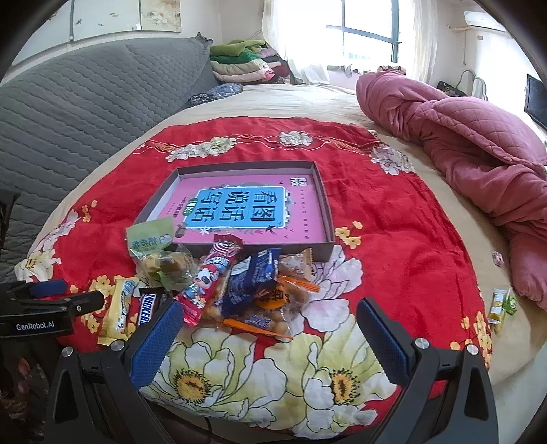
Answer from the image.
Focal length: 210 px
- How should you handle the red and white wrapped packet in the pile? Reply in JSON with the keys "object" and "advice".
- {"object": "red and white wrapped packet", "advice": "Close your fingers gently across its narrow side and lift it straight up, so you don't crush it or drag the packets beside it."}
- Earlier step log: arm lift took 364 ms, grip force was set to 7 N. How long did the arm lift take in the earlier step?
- 364 ms
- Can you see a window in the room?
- Yes, at the back.
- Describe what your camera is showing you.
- Your black gripper is reaching over a bed with a red flowered cover, where a pile of colourful wrapped packets lies in front of a shallow tray with a blue sign in it.
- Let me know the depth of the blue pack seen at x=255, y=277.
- 19.7 cm.
